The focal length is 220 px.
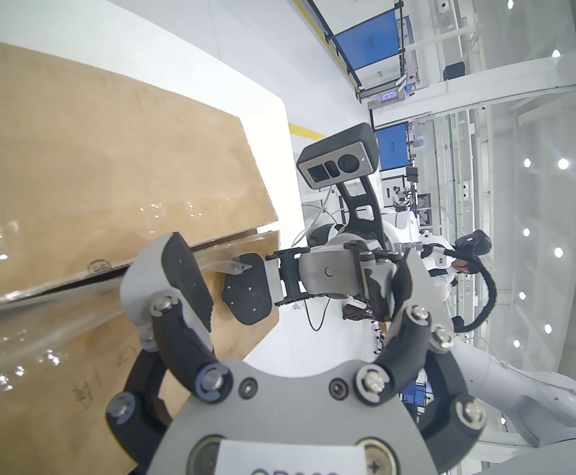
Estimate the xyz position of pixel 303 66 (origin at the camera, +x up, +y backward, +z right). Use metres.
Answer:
(1.947, -2.363, 0.116)

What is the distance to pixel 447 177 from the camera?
5553 mm

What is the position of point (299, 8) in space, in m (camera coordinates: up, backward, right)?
(2.683, -2.336, 0.079)

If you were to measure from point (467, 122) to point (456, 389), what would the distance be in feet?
23.881

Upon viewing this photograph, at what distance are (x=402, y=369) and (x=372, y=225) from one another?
0.182 meters

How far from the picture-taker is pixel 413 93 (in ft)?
15.505

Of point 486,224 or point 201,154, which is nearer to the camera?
point 201,154

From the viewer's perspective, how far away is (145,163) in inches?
5.17

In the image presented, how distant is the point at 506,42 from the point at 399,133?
2789mm

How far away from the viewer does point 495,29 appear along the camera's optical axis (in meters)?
3.861

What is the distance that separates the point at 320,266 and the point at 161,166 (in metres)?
0.142

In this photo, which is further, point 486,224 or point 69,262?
point 486,224

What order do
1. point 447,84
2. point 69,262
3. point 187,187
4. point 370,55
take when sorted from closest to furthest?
point 69,262 → point 187,187 → point 370,55 → point 447,84

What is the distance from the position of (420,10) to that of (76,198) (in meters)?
6.497

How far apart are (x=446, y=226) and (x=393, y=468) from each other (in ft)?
23.137

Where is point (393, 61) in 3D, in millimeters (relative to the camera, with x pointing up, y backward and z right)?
(3330, -3863, 1890)

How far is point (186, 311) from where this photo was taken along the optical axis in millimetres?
79

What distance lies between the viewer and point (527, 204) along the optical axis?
4.559 m

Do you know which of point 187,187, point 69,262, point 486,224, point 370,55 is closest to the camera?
point 69,262

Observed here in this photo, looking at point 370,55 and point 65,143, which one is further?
point 370,55

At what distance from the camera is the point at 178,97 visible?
0.160 meters

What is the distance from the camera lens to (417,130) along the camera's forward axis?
563.3 centimetres

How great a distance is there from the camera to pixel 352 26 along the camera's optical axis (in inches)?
113.92
